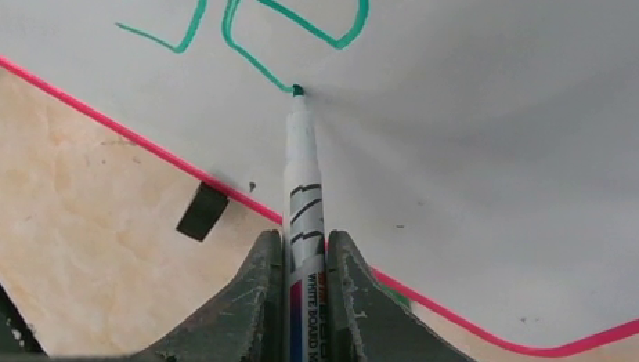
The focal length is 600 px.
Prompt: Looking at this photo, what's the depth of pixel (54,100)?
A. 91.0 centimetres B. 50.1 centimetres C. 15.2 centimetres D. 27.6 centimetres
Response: D

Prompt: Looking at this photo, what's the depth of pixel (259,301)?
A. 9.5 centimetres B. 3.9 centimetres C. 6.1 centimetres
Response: A

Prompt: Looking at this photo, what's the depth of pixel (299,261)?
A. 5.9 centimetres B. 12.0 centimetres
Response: B

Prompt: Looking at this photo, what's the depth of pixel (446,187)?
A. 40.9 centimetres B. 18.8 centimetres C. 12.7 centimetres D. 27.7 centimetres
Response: B

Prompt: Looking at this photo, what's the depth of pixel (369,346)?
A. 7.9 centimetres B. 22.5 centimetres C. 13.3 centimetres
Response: A

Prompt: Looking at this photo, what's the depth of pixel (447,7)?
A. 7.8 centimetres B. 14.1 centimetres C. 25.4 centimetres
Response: B

